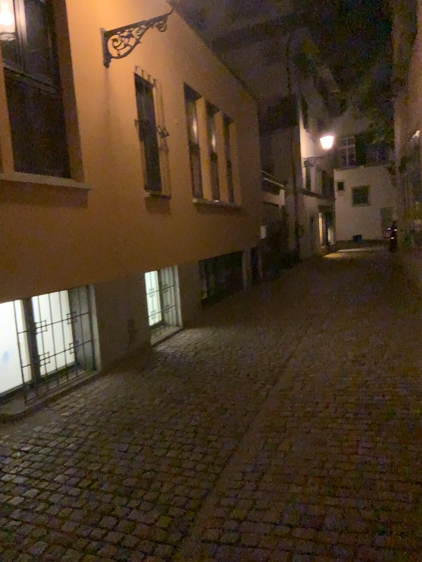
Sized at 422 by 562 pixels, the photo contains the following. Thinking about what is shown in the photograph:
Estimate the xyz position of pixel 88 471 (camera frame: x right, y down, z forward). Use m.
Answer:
(-0.81, 1.31, 3.12)

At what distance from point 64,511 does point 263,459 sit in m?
1.30

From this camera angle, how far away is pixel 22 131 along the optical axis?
414cm

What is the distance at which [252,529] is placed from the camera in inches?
97.3

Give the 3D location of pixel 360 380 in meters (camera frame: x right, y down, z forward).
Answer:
(1.42, 0.99, 4.43)

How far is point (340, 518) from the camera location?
245 centimetres

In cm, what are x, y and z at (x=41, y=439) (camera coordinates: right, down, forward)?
(-129, 126, 361)

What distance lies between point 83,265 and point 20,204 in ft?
3.34

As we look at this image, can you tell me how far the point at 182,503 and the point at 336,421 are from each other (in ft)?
4.75

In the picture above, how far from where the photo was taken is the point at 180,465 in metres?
3.15

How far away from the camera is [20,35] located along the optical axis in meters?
4.11

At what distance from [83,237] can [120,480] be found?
270 cm

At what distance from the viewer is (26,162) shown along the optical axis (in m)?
4.18

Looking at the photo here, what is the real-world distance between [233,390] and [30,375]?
6.40 feet

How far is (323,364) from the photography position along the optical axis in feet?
16.4

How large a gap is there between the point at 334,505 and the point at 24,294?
3.10 meters

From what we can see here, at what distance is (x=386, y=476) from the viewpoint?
9.13 feet

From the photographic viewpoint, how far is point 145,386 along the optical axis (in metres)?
4.80
